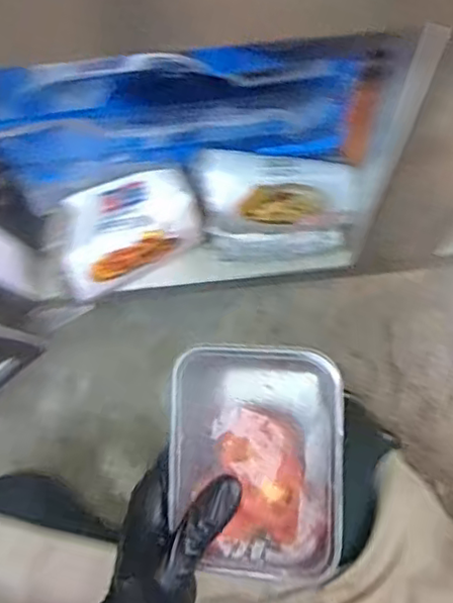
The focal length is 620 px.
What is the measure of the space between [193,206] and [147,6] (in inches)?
8.55

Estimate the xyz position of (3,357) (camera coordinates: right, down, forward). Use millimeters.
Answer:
(-269, 63, 793)

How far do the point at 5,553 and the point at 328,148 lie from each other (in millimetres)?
476

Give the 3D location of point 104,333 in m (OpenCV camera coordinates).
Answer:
(-0.179, 0.043, 0.951)

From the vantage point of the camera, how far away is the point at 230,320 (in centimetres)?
94.8

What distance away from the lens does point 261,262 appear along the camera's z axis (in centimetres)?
76.1

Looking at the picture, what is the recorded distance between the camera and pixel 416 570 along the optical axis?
0.530m

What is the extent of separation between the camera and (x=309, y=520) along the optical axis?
385 millimetres

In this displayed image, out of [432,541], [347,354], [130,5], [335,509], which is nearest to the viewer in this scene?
[335,509]

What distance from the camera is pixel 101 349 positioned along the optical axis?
0.953 meters

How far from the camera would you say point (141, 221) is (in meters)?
0.667

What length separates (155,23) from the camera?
0.500 metres

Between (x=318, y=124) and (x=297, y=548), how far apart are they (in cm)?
36.6

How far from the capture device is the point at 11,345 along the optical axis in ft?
2.550

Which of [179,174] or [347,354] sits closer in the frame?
[179,174]

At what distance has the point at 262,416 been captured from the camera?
390mm

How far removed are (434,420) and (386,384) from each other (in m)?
0.081

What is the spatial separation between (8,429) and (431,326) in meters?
0.626

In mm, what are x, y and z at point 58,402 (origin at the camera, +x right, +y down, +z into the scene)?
(-242, 141, 952)

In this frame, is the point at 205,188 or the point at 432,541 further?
the point at 205,188

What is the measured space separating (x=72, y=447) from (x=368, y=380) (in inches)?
17.29

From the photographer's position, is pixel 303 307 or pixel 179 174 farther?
pixel 303 307

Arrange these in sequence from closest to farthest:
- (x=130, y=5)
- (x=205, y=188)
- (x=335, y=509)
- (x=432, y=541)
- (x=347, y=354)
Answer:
(x=335, y=509) → (x=130, y=5) → (x=432, y=541) → (x=205, y=188) → (x=347, y=354)
